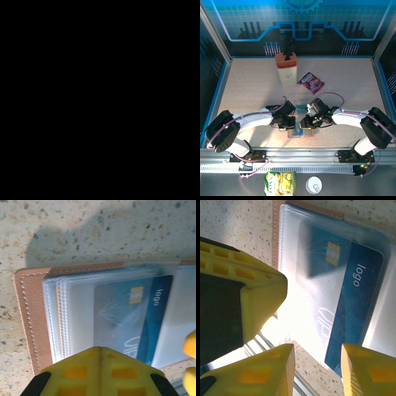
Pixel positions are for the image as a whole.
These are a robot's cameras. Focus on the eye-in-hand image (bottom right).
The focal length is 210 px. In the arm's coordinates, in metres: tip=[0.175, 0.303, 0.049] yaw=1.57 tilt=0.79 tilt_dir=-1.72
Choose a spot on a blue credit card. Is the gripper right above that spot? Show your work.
Blue credit card: at (351, 290)
Where the gripper would land: (357, 326)
Offset right in the image ≈ -0.005 m
Offset up in the image ≈ 0.019 m
Image right, in the arm's axes = (cos(yaw), sin(yaw)) = (cos(1.57), sin(1.57)) = (0.001, 1.000)
Image up, in the arm's axes = (-sin(yaw), cos(yaw)) = (-1.000, 0.001)
Move = offset right · image right + offset up · image up = -0.005 · (0.001, 1.000) + 0.019 · (-1.000, 0.001) = (-0.019, -0.005) m
Target = tip + move = (0.175, 0.303) + (-0.019, -0.005) = (0.156, 0.298) m
Length of the move = √((-0.019)² + (-0.005)²) = 0.01965 m
Lined up (within 0.02 m)? 0.01965 < 0.02, so yes
